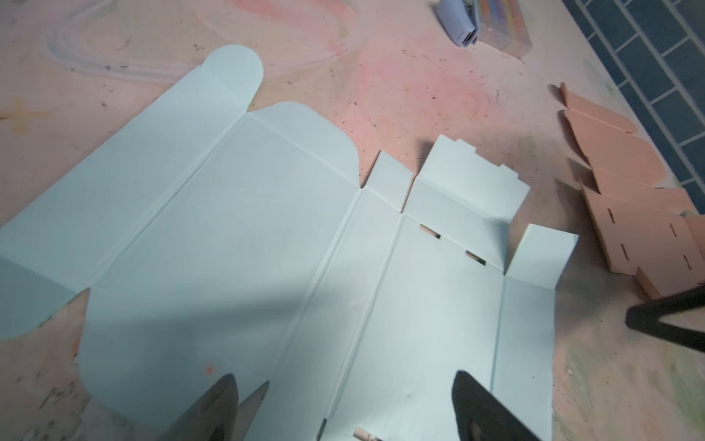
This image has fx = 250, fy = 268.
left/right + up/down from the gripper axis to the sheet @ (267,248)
left: 4.9 cm / up: 0.9 cm
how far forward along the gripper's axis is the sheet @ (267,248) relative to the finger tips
8.5 cm
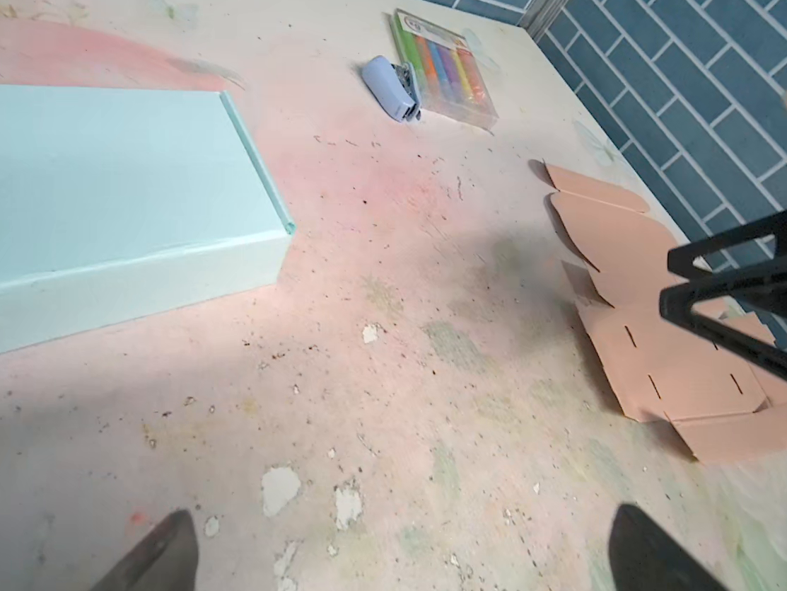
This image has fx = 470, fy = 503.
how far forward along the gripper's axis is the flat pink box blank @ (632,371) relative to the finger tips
26.8 cm
